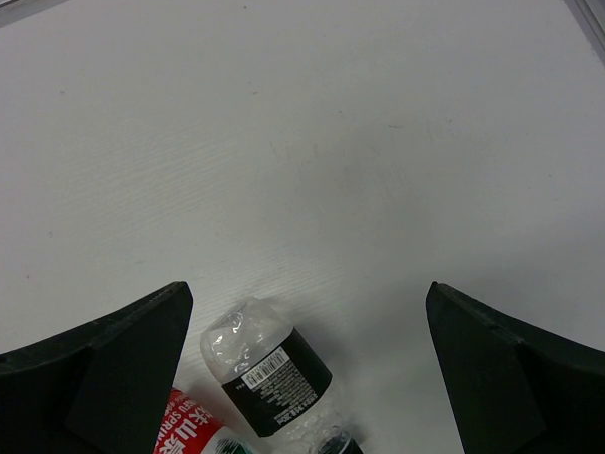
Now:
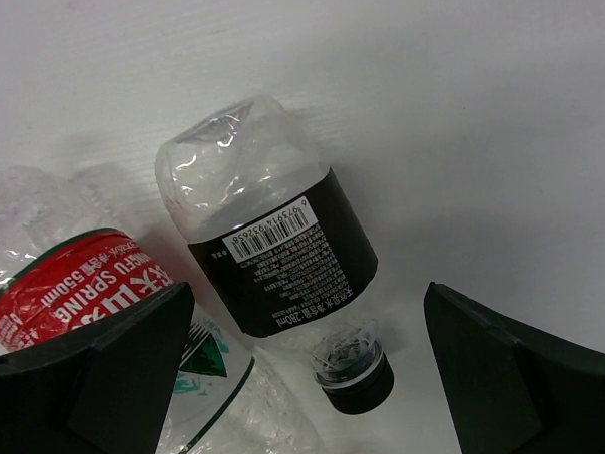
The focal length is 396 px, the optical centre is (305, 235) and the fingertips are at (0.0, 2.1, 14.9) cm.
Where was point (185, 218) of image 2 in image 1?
[220, 370]
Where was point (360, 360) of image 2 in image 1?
[335, 444]
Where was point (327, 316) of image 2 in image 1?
[306, 412]
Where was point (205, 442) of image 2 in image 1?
out of view
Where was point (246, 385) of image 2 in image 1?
out of view
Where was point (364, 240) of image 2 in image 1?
[320, 363]
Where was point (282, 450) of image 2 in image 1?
out of view
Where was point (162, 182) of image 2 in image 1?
[205, 352]
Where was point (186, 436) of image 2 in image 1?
out of view
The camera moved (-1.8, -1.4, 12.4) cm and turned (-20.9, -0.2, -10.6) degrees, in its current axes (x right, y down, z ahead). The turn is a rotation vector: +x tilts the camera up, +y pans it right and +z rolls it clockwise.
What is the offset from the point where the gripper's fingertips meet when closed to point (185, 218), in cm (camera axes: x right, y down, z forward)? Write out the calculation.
In image 1: (220, 370)
Lens distortion: small
With the camera's turn undone = (220, 370) rotated by (20.9, 0.2, 10.6) degrees = (216, 205)
Disparity in x = 216 − 185 = 31 px
Pixels from centre = 216 − 305 = -89 px
Depth = (focal length × move right − pixels from centre × move ahead) ÷ disparity = (396 × (-1.8) − (-89) × 12.4) ÷ 31 = (-712.8 − (-1103.6)) ÷ 31 = 390.8 ÷ 31 = 12.6 cm
Right of the camera = (x − centre x) × depth ÷ focal length = (185 − 305) × 12.6 ÷ 396 = -3.8 cm
Down from the camera = (y − centre y) × depth ÷ focal length = (218 − 235) × 12.6 ÷ 396 = -0.5 cm
From the fingertips = (right, down, depth) − fingertips = (-3.8, -0.5, 12.6) − (0.0, 2.1, 14.9) = (-3.8, -2.6, -2.3) cm
Is that point where the fingertips would close? no
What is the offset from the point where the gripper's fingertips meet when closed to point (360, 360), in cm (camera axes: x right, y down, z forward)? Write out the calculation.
In image 1: (335, 444)
Lens distortion: small
With the camera's turn undone = (335, 444) rotated by (20.9, 0.2, 10.6) degrees = (311, 286)
Disparity in y = 286 − 360 = -74 px
Pixels from centre = 286 − 235 = 51 px
Depth = (focal length × move down − pixels from centre × move ahead) ÷ disparity = (396 × (-1.4) − 51 × 12.4) ÷ (-74) = (-554.4 − 632.4) ÷ (-74) = -1186.8 ÷ (-74) = 16.0 cm
Right of the camera = (x − centre x) × depth ÷ focal length = (360 − 305) × 16.0 ÷ 396 = 2.2 cm
Down from the camera = (y − centre y) × depth ÷ focal length = (360 − 235) × 16.0 ÷ 396 = 5.1 cm
From the fingertips = (right, down, depth) − fingertips = (2.2, 5.1, 16.0) − (0.0, 2.1, 14.9) = (2.2, 3.0, 1.1) cm
Is that point where the fingertips would close? no
